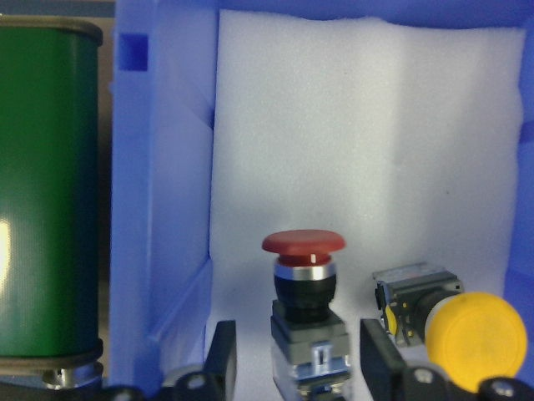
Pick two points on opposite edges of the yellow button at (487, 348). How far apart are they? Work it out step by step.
Real span ~ 3.7 cm
Endpoints: (442, 306), (515, 374)
Span in the image = sqrt((515 - 442)**2 + (374 - 306)**2) = 100 px
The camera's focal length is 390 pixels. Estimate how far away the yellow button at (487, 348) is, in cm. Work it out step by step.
Depth = focal length * real span / span in the image = 390 * 3.7 / 100 = 14.4 cm
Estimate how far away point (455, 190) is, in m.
0.22
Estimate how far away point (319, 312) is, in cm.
15.8
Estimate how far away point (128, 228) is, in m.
0.11
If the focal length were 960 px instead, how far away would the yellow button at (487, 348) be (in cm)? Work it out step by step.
Depth = focal length * real span / span in the image = 960 * 3.7 / 100 = 35.5 cm
